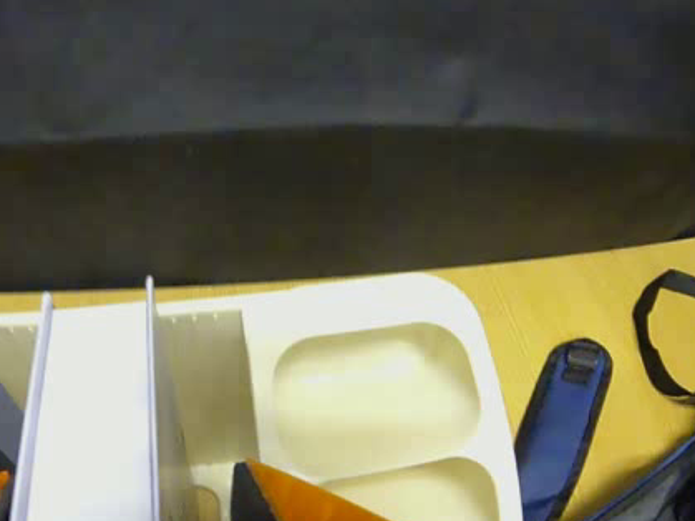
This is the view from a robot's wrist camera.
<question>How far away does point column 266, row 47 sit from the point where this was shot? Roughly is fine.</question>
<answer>Roughly 33 centimeters.</answer>
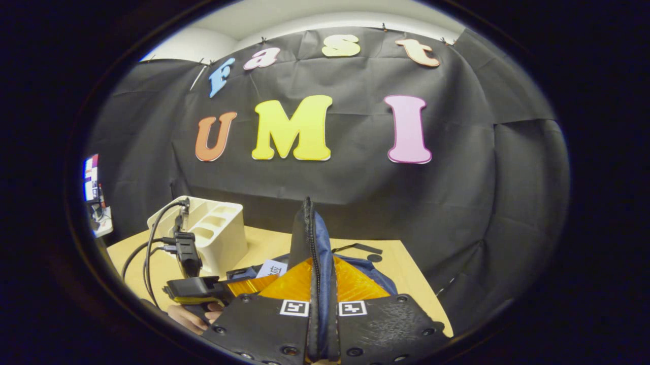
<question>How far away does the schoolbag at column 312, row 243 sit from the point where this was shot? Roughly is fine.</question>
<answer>Roughly 14 centimeters.</answer>
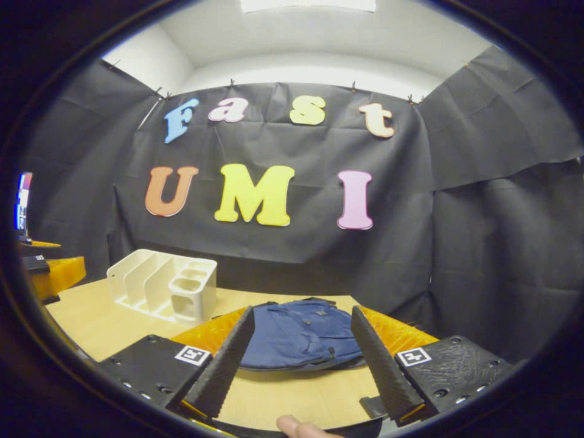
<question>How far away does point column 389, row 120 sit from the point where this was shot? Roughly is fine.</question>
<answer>Roughly 90 centimeters.</answer>
